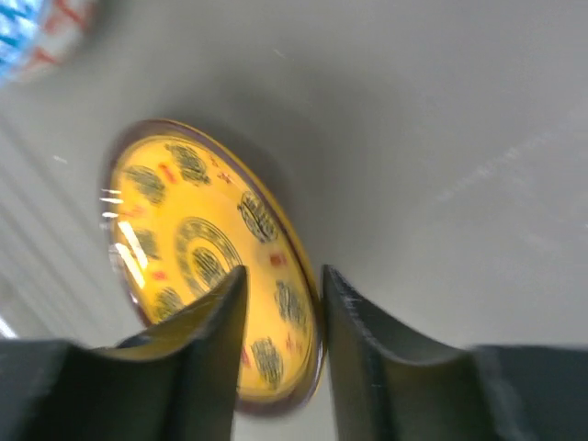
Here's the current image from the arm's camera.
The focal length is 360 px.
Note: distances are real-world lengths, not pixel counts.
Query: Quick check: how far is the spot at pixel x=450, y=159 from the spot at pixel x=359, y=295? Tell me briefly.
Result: Approximately 8.5 cm.
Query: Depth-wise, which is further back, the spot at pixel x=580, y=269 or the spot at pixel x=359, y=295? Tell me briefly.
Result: The spot at pixel x=580, y=269 is further.
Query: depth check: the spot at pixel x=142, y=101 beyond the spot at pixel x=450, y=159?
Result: Yes
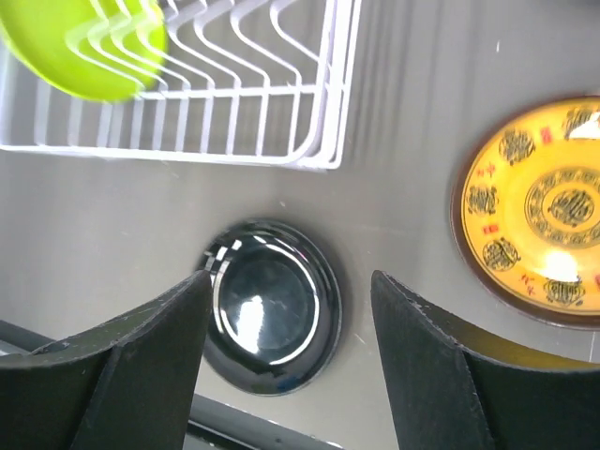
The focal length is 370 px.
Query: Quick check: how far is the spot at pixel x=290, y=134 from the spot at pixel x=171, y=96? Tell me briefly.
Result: Approximately 14.8 cm.
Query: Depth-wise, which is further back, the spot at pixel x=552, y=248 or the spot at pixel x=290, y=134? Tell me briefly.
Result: The spot at pixel x=290, y=134 is further.
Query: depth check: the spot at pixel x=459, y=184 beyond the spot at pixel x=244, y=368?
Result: No
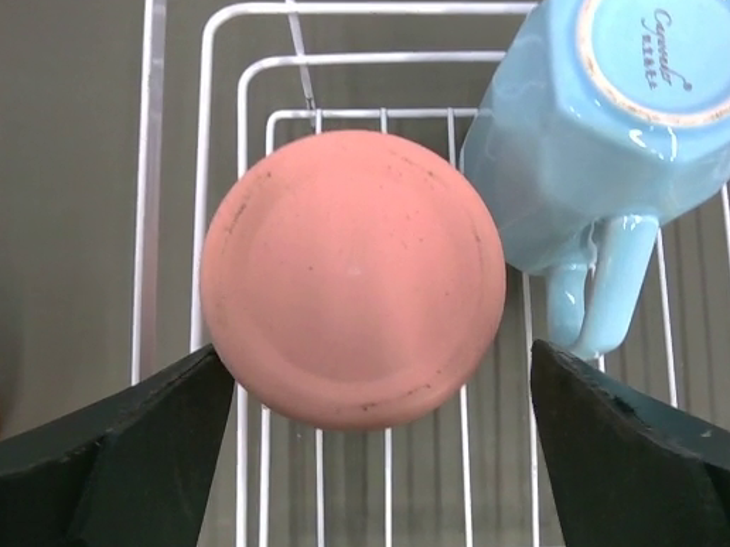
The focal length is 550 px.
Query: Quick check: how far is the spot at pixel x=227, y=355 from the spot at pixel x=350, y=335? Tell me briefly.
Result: Approximately 2.4 cm.
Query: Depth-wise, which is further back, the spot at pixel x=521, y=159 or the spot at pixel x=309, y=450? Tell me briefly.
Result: The spot at pixel x=309, y=450 is further.
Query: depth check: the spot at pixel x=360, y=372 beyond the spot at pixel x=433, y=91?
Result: No
